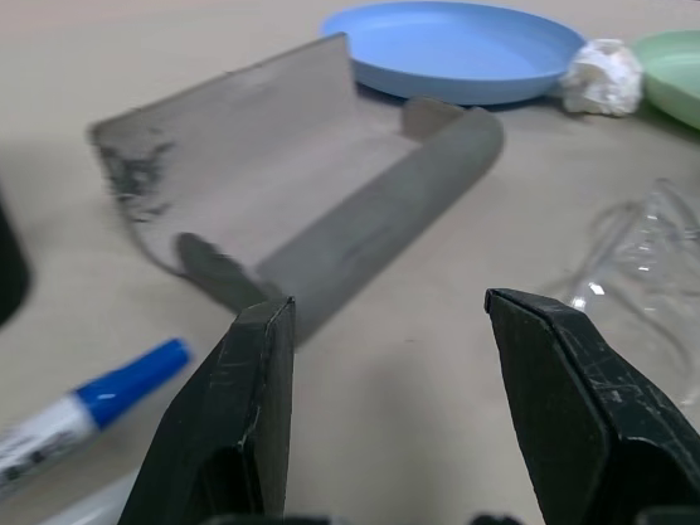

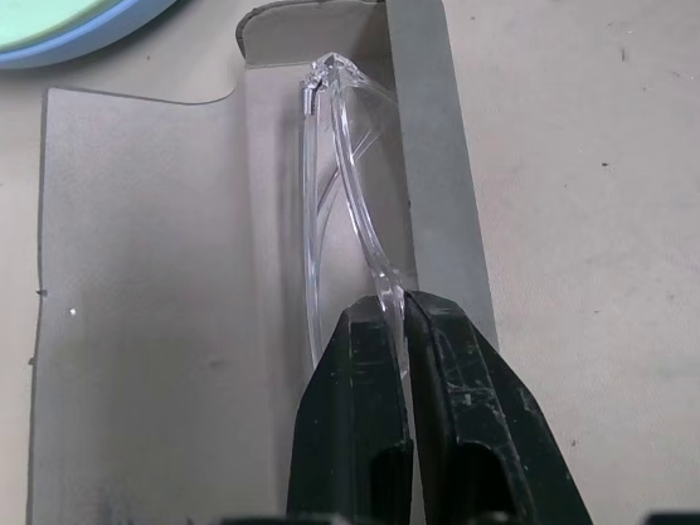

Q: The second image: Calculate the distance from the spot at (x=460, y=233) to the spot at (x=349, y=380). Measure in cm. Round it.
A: 5 cm
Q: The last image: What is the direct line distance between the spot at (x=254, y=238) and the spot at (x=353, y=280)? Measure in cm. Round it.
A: 3 cm
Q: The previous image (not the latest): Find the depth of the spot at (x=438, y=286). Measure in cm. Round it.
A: 17 cm
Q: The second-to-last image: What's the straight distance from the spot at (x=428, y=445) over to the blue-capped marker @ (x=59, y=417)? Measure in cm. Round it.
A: 9 cm
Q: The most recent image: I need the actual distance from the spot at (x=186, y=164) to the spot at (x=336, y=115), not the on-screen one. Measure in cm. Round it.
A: 5 cm
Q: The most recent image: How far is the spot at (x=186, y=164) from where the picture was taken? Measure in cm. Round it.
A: 14 cm
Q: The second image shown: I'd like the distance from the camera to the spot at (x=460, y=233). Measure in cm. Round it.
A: 11 cm
